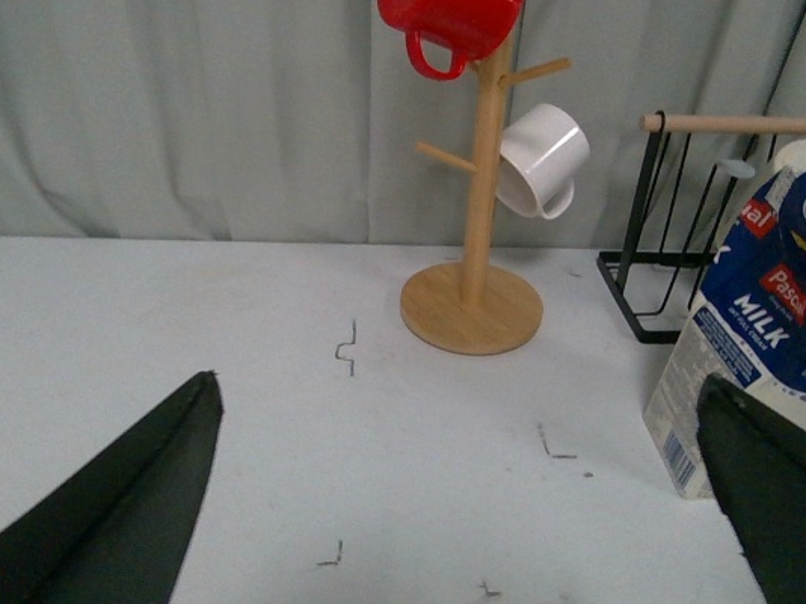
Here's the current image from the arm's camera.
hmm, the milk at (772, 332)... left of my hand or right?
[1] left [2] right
2
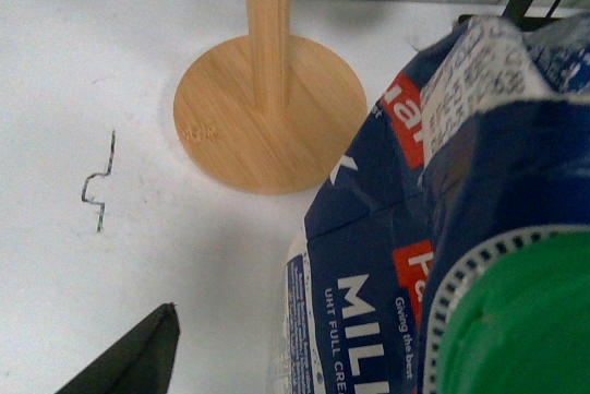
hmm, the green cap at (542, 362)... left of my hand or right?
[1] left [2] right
2
